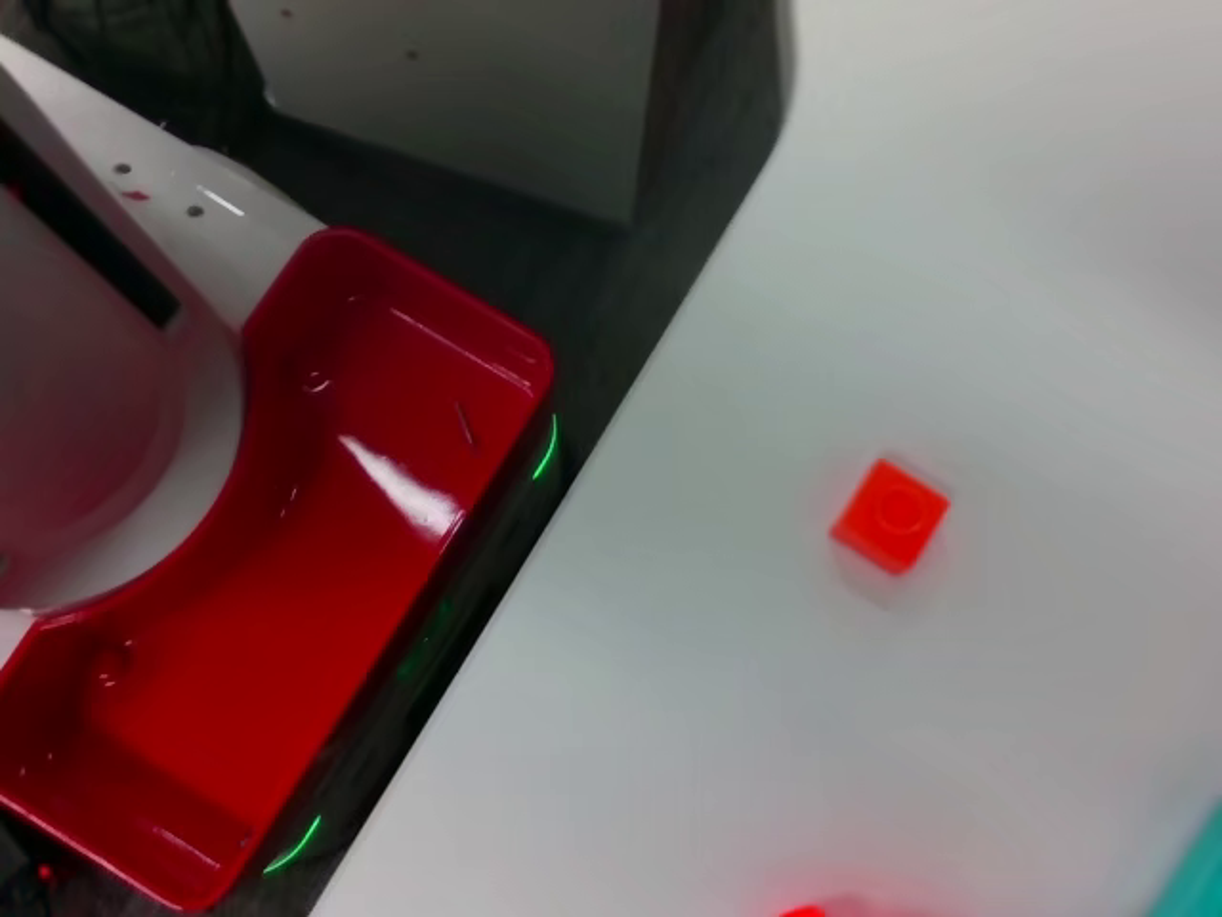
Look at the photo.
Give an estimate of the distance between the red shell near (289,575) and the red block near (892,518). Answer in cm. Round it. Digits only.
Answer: 59
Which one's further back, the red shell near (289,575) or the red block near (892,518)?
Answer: red shell
